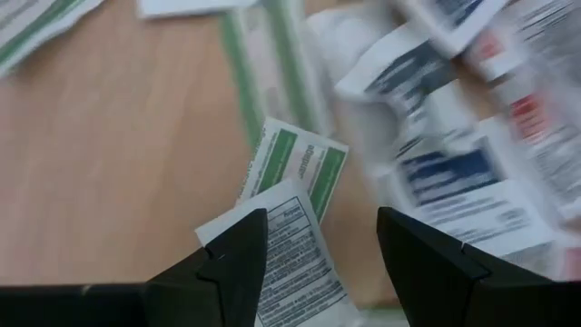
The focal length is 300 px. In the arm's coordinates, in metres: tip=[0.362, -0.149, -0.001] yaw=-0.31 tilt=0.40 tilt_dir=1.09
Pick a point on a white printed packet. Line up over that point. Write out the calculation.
White printed packet: at (297, 154)
Spot straight below the gripper: (319, 217)
Offset right in the image ≈ -0.008 m
Offset up in the image ≈ 0.024 m
Image right, in the arm's axes = (cos(yaw), sin(yaw)) = (cos(-0.31), sin(-0.31)) = (0.952, -0.305)
Image up, in the arm's axes = (-sin(yaw), cos(yaw)) = (0.305, 0.952)
Move = offset right × image right + offset up × image up = -0.008 × (0.952, -0.305) + 0.024 × (0.305, 0.952) = (0.000, 0.025) m
Target = tip + move = (0.362, -0.149) + (0.000, 0.025) = (0.362, -0.124) m
Length of the move = √(0.000² + 0.025²) = 0.025 m
Lined up to begin with (within 0.02 m)? 0.025 ≥ 0.02, so no
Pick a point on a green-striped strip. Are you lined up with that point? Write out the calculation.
Green-striped strip: at (287, 137)
Spot straight below the gripper: (319, 217)
Offset right in the image ≈ -0.012 m
Offset up in the image ≈ 0.031 m
Image right, in the arm's axes = (cos(yaw), sin(yaw)) = (cos(-0.31), sin(-0.31)) = (0.952, -0.305)
Image up, in the arm's axes = (-sin(yaw), cos(yaw)) = (0.305, 0.952)
Move = offset right × image right + offset up × image up = -0.012 × (0.952, -0.305) + 0.031 × (0.305, 0.952) = (-0.002, 0.033) m
Target = tip + move = (0.362, -0.149) + (-0.002, 0.033) = (0.360, -0.116) m
Length of the move = √((-0.002)² + 0.033²) = 0.033 m
Lined up (within 0.02 m)? 0.033 ≥ 0.02, so no
